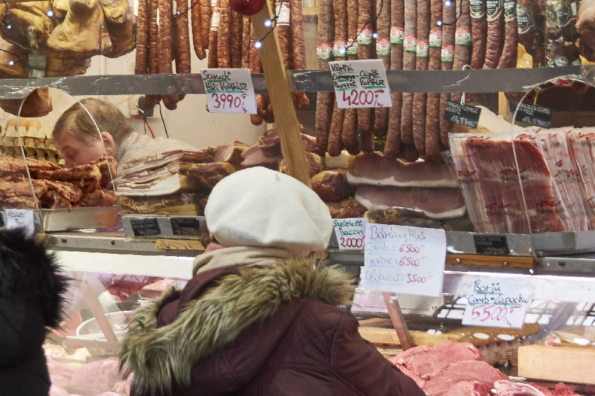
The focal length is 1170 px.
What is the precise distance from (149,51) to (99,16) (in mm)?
388

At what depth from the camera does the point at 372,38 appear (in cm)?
432

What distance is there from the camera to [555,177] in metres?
3.84

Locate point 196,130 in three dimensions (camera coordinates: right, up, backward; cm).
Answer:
(-57, 38, -660)

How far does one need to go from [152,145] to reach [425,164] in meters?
1.15

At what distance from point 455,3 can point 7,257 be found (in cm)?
209

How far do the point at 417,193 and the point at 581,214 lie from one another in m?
0.61

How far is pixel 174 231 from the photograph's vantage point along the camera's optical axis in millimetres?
4418

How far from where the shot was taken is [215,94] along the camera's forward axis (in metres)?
4.25

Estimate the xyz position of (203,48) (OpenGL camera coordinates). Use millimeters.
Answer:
(-376, 602, -4709)

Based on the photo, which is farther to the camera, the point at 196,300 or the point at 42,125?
the point at 42,125

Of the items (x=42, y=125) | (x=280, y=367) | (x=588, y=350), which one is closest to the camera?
(x=280, y=367)

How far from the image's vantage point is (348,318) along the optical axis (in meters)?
2.72

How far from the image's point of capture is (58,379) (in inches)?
185

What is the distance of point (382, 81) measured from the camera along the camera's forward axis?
13.1 ft

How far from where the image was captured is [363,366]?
2.69m

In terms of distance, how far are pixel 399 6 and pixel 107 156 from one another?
4.53 feet

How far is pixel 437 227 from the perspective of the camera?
4.06 metres

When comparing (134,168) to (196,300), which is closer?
(196,300)

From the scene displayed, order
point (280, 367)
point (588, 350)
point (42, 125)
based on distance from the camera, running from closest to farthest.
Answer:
point (280, 367), point (588, 350), point (42, 125)

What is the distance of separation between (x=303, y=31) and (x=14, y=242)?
7.93 ft

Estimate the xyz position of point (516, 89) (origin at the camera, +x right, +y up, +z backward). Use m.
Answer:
(0.72, 0.35, -3.85)

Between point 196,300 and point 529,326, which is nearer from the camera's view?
point 196,300
